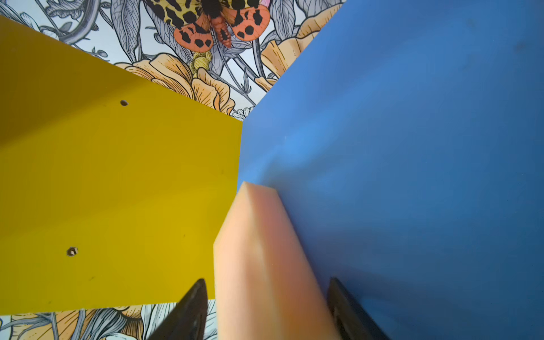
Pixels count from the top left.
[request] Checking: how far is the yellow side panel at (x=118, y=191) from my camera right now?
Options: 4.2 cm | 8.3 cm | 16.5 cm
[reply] 16.5 cm
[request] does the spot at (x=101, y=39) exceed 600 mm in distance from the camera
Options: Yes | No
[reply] No
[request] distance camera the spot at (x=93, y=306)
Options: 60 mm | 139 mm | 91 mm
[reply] 139 mm
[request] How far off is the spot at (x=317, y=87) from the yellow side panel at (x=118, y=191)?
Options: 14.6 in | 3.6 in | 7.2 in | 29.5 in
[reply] 7.2 in
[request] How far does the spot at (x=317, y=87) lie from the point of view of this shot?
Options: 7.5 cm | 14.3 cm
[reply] 14.3 cm
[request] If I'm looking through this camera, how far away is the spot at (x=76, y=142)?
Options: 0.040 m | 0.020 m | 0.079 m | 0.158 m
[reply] 0.158 m
